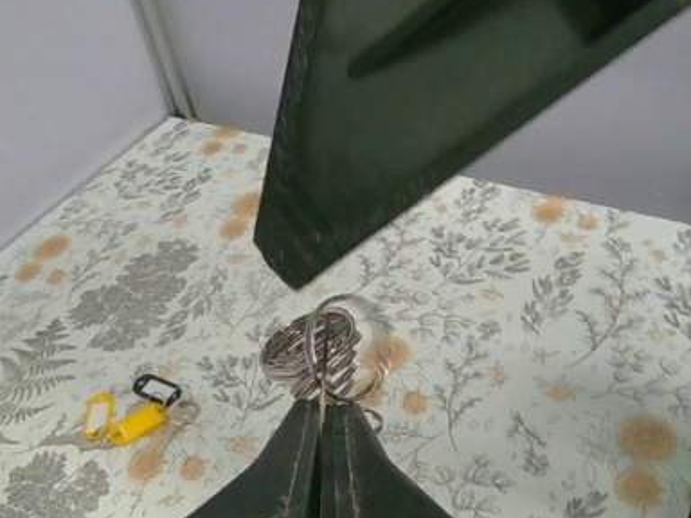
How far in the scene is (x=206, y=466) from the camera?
506mm

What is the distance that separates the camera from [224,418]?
0.54 metres

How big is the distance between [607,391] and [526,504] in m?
0.11

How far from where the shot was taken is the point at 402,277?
62.9 cm

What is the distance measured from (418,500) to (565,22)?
77 mm

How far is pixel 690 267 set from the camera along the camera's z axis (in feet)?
1.93

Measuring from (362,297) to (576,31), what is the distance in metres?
0.51

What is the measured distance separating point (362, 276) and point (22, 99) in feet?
1.44

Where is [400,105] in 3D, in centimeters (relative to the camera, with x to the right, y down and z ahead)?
(0.9, -2.5, 11.6)

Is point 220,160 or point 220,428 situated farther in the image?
point 220,160

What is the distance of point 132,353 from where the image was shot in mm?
607

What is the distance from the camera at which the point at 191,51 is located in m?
0.90

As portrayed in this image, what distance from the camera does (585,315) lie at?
1.844 ft

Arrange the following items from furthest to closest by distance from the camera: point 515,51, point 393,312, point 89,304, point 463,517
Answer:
point 89,304 → point 393,312 → point 463,517 → point 515,51

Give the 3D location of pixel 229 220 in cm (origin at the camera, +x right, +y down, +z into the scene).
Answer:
(-12.1, -3.9, 73.8)

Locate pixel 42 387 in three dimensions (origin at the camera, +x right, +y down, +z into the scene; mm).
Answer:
(-263, 111, 593)

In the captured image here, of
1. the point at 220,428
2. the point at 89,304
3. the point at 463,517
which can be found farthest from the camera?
the point at 89,304

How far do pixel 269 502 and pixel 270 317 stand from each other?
1.744ft

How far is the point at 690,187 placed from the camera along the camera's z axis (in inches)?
26.25

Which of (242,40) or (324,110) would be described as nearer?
(324,110)

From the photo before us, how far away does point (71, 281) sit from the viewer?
2.298 ft

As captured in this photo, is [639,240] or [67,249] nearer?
[639,240]

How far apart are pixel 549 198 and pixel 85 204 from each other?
0.51 metres
